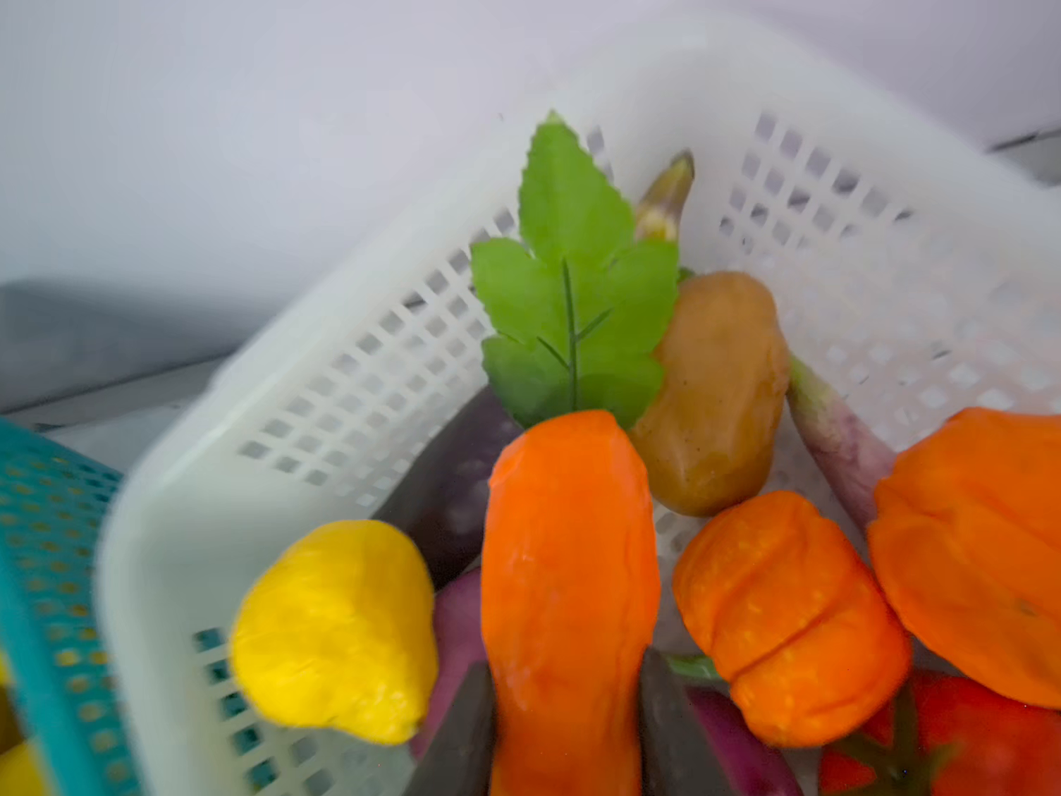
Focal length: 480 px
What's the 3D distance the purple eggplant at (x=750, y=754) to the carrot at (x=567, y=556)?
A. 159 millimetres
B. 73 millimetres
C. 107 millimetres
C
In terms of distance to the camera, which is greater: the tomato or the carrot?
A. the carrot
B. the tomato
B
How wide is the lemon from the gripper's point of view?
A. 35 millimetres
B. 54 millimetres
B
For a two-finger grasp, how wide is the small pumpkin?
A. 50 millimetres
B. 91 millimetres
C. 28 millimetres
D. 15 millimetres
A
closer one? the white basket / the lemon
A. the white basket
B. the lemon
B
